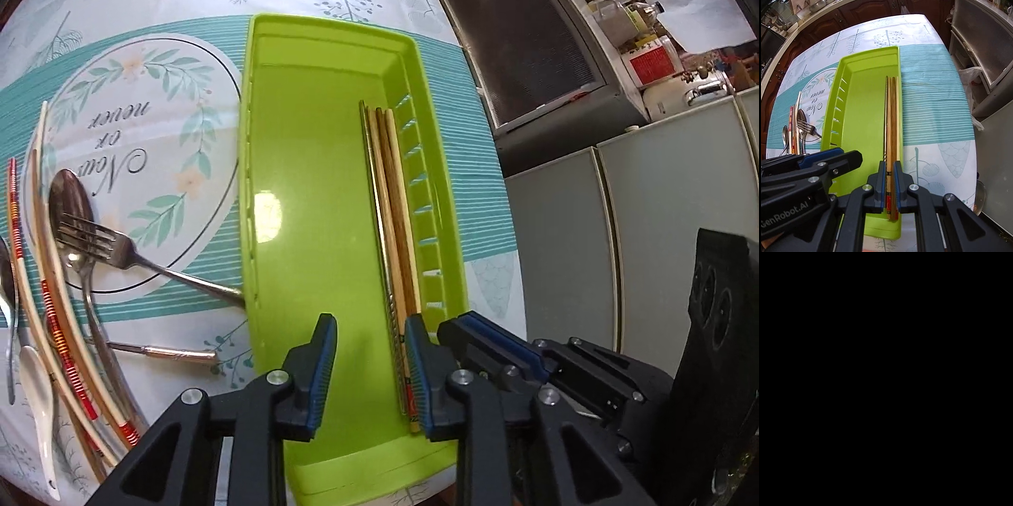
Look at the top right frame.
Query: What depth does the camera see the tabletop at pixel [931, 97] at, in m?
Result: Estimated at 0.185 m.
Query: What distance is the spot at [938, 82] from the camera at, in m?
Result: I'd say 0.189 m.
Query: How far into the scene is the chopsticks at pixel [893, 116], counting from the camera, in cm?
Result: 17.6 cm.
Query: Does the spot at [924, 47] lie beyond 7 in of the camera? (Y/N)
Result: Y
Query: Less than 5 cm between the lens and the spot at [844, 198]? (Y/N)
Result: N
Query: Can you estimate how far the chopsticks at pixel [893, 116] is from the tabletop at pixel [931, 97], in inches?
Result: Close to 2.9 in.
